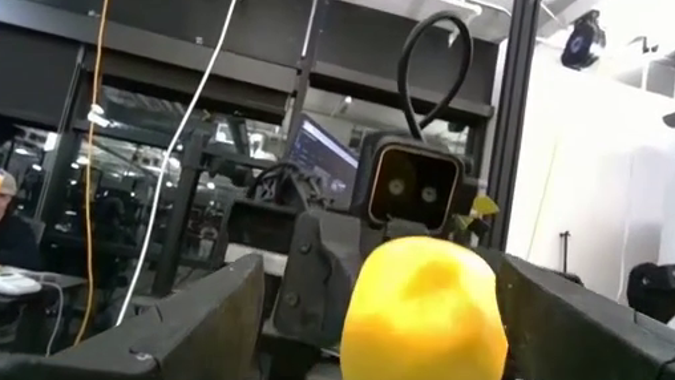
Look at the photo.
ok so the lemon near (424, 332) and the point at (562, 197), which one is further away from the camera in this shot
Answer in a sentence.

The point at (562, 197) is the more distant one.

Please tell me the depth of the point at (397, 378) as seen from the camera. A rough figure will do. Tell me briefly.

Approximately 10 centimetres.

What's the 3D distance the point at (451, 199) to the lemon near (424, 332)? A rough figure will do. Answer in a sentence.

I'd say 14 centimetres.

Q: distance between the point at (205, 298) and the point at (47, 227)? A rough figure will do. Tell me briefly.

About 367 centimetres.

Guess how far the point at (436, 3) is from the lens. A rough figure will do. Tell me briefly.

Estimated at 332 centimetres.

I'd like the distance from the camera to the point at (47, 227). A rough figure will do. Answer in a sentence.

It's about 310 centimetres away.

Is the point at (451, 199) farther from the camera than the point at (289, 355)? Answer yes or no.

No

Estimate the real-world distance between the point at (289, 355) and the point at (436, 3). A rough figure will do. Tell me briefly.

Around 312 centimetres, point to point.

